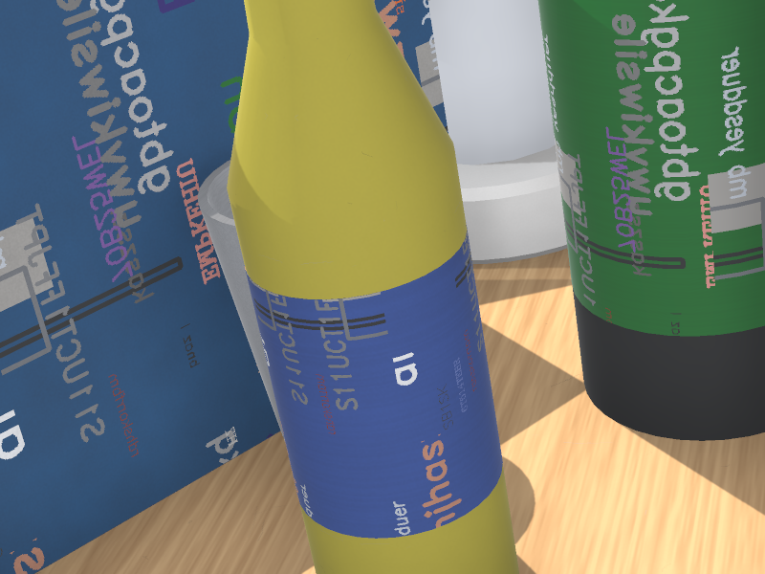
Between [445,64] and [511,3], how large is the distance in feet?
0.120

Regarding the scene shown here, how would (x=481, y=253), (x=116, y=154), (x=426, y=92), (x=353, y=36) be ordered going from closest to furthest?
(x=353, y=36), (x=116, y=154), (x=426, y=92), (x=481, y=253)

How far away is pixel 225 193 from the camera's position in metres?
0.490

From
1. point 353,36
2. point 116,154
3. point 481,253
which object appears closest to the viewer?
point 353,36

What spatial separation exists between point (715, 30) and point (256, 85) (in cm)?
14.1

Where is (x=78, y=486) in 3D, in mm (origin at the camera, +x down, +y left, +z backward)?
(65, 99, -496)

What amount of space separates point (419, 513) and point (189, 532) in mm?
117

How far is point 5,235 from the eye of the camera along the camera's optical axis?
0.454m

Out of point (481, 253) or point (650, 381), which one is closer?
point (650, 381)

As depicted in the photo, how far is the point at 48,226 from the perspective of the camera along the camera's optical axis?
0.463 m

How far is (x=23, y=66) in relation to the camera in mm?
443

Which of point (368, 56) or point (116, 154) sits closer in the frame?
point (368, 56)

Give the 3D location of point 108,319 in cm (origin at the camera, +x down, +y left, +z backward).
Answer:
(1.0, 8.7, -48.6)

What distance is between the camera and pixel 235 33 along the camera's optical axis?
0.487m

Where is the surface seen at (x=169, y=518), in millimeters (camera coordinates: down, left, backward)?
(78, 71, -510)

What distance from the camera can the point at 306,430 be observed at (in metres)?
0.408

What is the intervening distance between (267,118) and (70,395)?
0.502ft

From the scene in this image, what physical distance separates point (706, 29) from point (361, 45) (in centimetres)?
11.7

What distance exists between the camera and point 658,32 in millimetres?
435

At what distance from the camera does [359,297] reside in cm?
38.0

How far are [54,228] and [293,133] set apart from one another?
125 millimetres

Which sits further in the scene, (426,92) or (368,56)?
(426,92)

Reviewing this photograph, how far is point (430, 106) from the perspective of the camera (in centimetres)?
38.9
